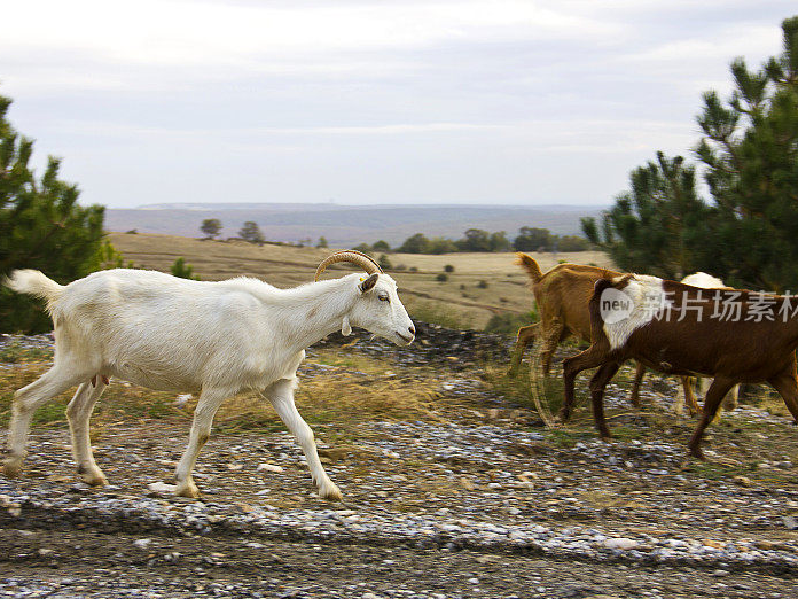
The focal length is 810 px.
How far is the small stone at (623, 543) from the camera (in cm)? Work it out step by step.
Edges: (603, 543), (638, 544)
Real size ≈ 23.2 cm
Apparent size = sqrt((638 - 603)^2 + (544 - 543)^2) = 35 px
Distance = focal length * real size / apparent size = 810 * 23.2 / 35 = 536.9 cm
